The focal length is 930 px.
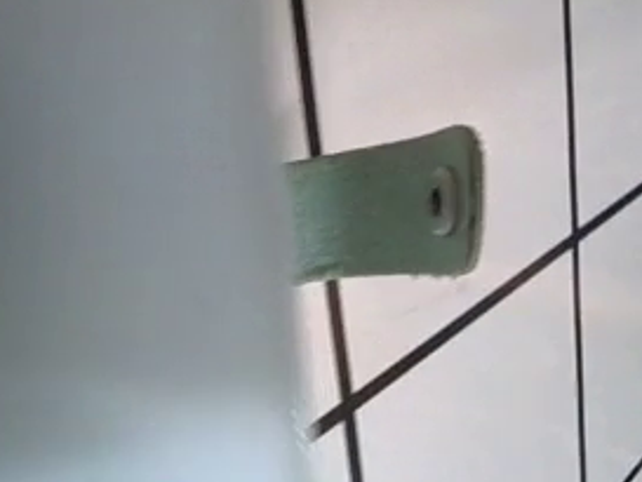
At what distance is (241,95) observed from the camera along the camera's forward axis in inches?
6.06

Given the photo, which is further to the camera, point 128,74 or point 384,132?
point 384,132

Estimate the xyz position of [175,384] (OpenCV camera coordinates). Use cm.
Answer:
(-2.3, 2.3, 15.1)

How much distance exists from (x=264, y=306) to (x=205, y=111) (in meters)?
0.04

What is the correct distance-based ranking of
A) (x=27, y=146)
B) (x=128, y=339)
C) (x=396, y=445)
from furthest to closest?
(x=396, y=445) > (x=128, y=339) > (x=27, y=146)

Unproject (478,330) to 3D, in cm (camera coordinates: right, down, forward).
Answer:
(3.8, 2.1, 22.6)

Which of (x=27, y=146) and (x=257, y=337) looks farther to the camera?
(x=257, y=337)

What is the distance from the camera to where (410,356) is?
8.07 inches

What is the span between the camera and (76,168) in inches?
4.98

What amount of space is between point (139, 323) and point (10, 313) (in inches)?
0.92

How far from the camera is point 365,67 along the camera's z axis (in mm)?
178

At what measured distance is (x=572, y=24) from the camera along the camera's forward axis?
238mm

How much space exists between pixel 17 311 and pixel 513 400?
0.15 m

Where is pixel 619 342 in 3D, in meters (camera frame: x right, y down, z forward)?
(0.094, 0.032, 0.292)

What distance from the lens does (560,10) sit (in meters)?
0.23

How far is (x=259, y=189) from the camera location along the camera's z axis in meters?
0.16

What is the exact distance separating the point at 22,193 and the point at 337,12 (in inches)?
2.90

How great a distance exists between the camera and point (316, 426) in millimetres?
184

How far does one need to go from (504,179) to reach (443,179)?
0.306 ft

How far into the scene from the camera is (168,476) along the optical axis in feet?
0.50

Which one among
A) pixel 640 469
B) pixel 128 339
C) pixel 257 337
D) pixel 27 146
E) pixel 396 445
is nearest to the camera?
pixel 27 146

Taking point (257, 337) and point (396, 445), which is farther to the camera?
point (396, 445)
